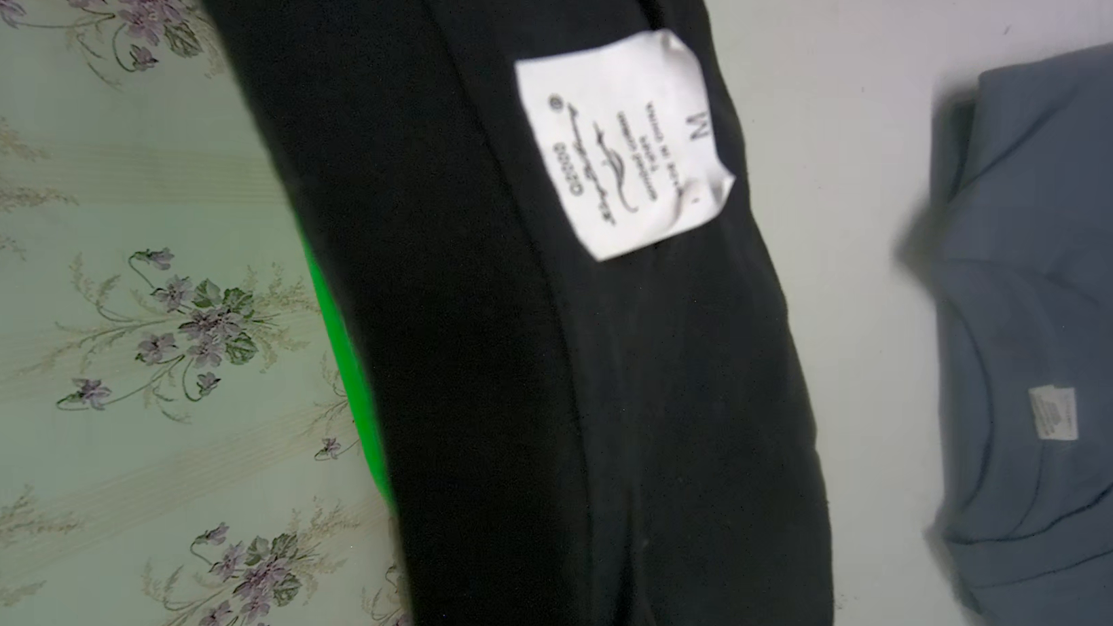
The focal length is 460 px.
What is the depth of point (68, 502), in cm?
29.5
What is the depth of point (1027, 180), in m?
0.224
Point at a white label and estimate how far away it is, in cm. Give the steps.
Location: (1050, 401)
Opposite edges: (1051, 385), (1055, 440)
Span in pixels = sqrt((1055 - 1051)**2 + (440 - 385)**2) = 55 px
True span ~ 2.7 cm
Depth = focal length * true span / span in pixels = 460 * 2.7 / 55 = 22.6 cm
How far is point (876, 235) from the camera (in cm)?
27.0
